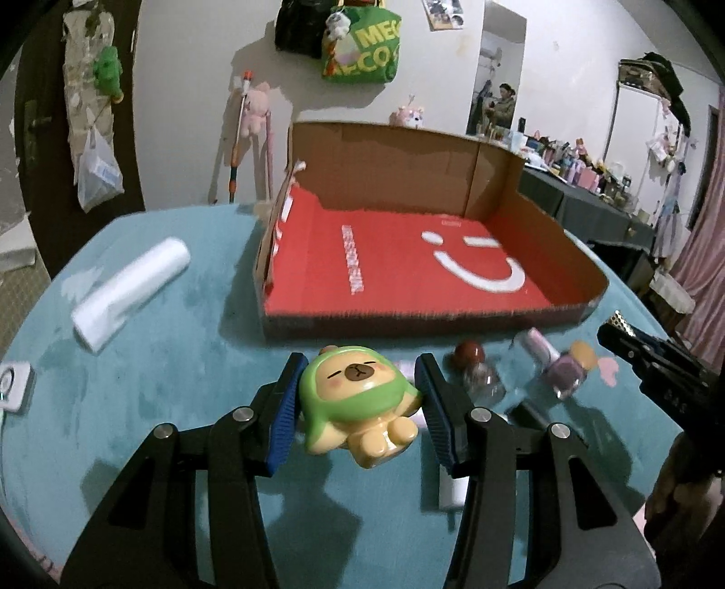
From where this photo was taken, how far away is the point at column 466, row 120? Close to 1.200 m.
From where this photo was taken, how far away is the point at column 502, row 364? Close to 0.217 m.
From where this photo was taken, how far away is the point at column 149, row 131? Close to 0.937 m.
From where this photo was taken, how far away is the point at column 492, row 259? Close to 0.356 m.
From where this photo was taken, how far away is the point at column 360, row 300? Close to 0.260 m.
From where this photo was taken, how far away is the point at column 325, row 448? Close to 0.079 m.
